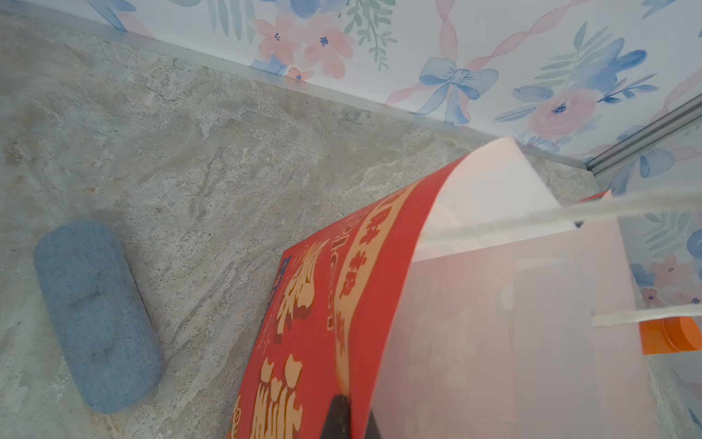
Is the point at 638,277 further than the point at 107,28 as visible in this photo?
Yes

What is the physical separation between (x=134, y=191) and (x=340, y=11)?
34.0 centimetres

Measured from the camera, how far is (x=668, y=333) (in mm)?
467

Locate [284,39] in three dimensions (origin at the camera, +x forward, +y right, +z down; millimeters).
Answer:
(460, -97, -243)

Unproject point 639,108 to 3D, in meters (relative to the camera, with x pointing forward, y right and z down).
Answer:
(0.650, 0.604, -0.215)

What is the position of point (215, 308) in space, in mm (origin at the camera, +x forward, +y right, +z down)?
(320, -142, 87)

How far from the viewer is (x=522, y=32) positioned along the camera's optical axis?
0.485 metres

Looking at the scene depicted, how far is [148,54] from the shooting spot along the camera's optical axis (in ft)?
1.348

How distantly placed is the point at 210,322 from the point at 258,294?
2.14 inches

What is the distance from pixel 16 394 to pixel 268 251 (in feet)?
0.757

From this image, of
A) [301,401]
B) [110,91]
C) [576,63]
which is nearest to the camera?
[301,401]

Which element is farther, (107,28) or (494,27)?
(494,27)

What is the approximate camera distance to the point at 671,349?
0.468 meters

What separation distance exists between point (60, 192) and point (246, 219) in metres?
0.177

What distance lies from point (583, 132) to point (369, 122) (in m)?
0.527

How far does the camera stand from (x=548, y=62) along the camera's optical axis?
0.536 meters

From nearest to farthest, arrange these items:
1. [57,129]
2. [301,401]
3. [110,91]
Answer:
1. [301,401]
2. [57,129]
3. [110,91]

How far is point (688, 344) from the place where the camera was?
0.451 meters

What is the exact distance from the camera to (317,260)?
0.147 m

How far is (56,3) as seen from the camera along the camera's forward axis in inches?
15.61

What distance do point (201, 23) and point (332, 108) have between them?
0.666 ft

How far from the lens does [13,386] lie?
0.243 metres
